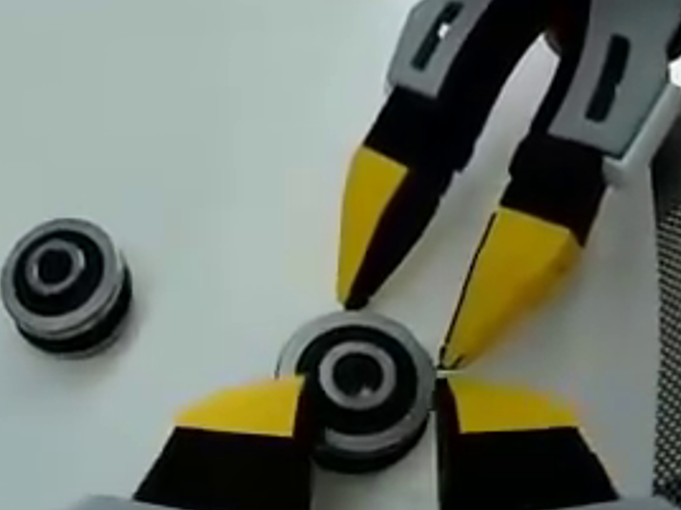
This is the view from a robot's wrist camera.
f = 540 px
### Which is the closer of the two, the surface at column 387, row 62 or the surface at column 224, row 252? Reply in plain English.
The surface at column 224, row 252 is closer.

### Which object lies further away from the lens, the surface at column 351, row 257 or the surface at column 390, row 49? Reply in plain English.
The surface at column 390, row 49, by depth.

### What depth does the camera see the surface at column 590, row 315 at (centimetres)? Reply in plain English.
Around 16.9 cm.

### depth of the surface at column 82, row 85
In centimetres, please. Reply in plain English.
Somewhere near 22.4 cm.

